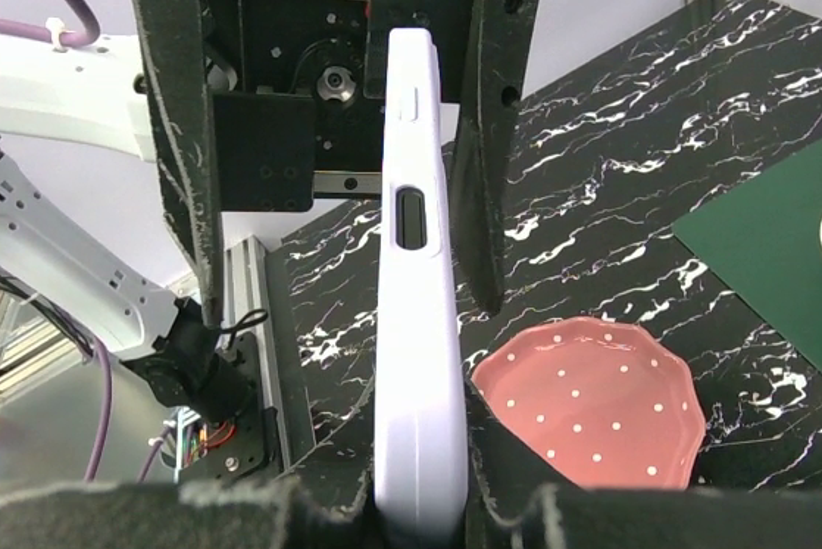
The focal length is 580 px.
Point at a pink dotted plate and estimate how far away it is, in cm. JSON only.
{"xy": [587, 389], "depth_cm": 47.3}
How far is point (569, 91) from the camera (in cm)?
76.0
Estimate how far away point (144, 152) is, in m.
0.33
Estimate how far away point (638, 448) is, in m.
0.43
